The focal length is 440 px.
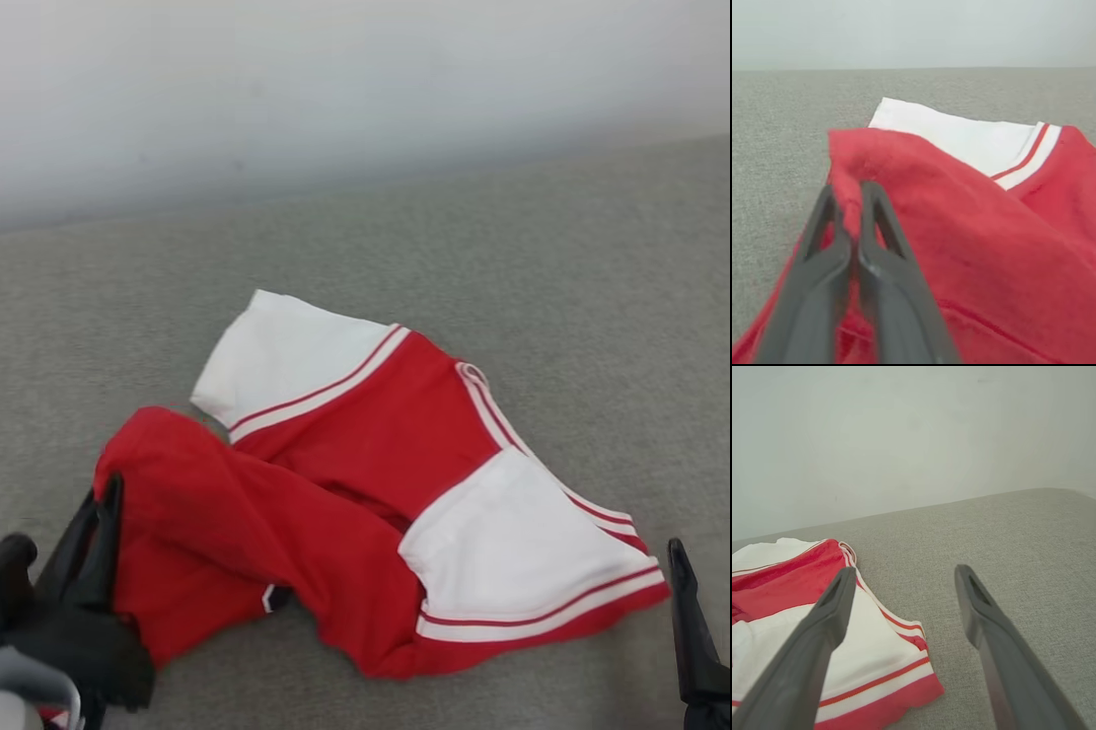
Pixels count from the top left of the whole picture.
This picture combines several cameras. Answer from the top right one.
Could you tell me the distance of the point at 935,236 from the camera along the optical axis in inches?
5.88

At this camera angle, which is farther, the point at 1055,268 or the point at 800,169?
the point at 800,169

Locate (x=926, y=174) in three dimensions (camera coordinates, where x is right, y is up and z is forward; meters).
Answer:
(0.004, 0.003, 0.154)

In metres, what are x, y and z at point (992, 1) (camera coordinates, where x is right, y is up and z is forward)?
(0.106, 0.250, 0.619)

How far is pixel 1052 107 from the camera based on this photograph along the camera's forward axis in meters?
0.398

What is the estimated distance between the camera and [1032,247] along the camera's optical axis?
151 mm

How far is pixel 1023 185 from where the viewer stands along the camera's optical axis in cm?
26.7

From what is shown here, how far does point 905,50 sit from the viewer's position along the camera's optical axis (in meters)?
0.600

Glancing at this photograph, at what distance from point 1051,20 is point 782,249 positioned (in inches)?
24.56

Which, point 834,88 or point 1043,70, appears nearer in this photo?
point 834,88

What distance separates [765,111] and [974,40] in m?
0.434

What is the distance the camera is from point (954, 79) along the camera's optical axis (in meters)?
0.412

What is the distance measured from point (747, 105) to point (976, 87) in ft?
0.691

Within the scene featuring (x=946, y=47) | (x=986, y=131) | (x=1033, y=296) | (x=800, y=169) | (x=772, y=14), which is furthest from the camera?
(x=946, y=47)

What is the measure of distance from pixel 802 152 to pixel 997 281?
14.9 centimetres

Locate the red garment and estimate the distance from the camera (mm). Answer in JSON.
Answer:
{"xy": [1023, 260], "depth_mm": 149}

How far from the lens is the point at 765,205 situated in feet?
0.683

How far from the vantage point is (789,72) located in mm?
352
